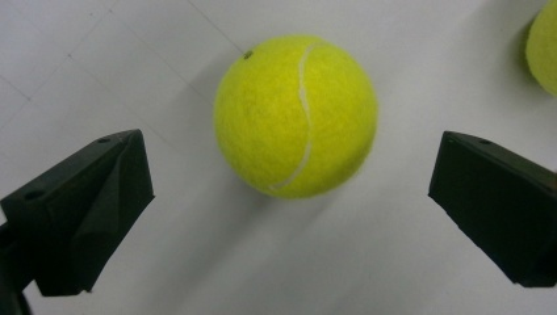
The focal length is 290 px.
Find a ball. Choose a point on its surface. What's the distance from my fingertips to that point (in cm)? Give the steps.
Where the fingertips would meet: at (291, 145), depth ≈ 10.8 cm
Ball: at (296, 117), depth ≈ 9.3 cm
Ahead = object depth − fingertip depth = 9.3 − 10.8 = -1.5 cm
Right of the fingertips ≈ 0.1 cm
Down from the fingertips ≈ -0.8 cm
Straight-line distance = √(ahead² + right² + down²) = √((-1.5)² + 0.1² + (-0.8)²) = 1.7 cm
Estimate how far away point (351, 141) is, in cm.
10.1
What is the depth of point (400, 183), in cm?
16.5
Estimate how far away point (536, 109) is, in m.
0.17
